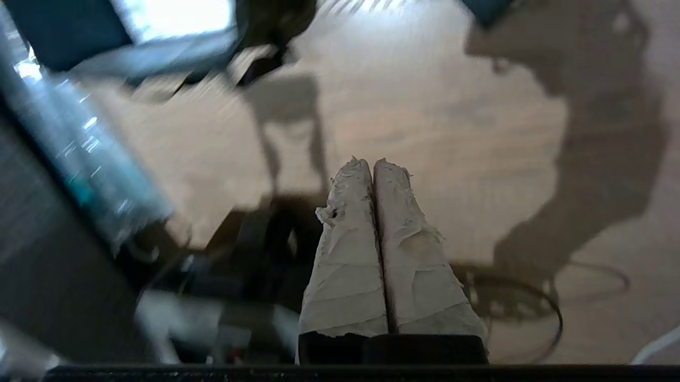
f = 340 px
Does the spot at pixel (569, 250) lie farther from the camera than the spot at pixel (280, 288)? Yes.
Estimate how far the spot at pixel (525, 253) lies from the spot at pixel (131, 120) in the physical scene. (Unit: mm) 767 mm.
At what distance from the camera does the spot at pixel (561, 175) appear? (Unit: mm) 494 mm.
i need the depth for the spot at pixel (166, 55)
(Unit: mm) 391 mm.
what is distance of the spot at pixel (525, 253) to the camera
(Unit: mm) 591 mm.
